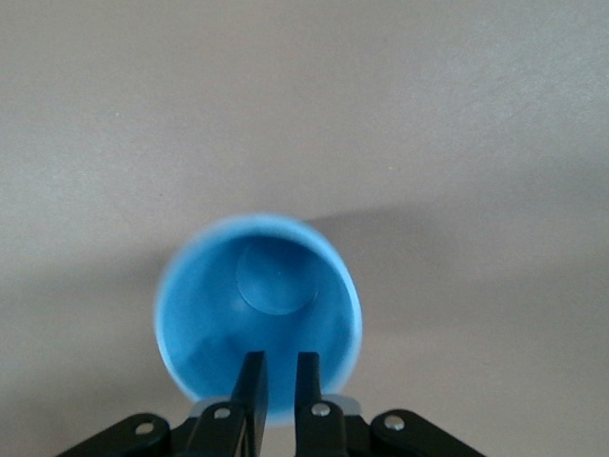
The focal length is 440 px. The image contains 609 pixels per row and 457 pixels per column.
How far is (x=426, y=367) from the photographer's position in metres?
0.301

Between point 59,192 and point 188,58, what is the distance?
132 mm

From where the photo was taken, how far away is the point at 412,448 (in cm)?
10.0

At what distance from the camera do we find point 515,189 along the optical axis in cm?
27.8

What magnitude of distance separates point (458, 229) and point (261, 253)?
0.130 metres

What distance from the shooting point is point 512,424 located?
0.983ft

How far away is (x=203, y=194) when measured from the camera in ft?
0.980

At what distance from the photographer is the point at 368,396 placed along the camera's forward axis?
1.011 ft

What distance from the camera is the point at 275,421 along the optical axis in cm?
17.0

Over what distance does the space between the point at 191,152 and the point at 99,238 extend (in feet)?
0.298

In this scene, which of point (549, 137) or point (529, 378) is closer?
point (549, 137)

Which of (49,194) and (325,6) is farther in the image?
(49,194)

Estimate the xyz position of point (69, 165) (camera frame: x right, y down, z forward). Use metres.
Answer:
(-0.164, -0.044, 0.304)

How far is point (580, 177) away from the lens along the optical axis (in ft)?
0.895

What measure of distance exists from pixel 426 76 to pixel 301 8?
0.301 ft

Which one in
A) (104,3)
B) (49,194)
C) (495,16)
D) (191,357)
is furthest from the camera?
(49,194)

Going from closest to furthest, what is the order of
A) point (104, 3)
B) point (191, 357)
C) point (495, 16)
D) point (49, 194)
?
1. point (191, 357)
2. point (495, 16)
3. point (104, 3)
4. point (49, 194)

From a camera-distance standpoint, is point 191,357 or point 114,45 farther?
point 114,45

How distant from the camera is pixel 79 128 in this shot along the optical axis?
29.9cm

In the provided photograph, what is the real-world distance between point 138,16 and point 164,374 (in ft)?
0.817

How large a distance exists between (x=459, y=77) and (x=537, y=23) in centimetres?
5.6

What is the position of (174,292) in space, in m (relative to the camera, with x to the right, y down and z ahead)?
(-0.058, 0.029, 0.195)

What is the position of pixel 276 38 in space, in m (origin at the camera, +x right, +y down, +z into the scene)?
(-0.018, -0.124, 0.281)
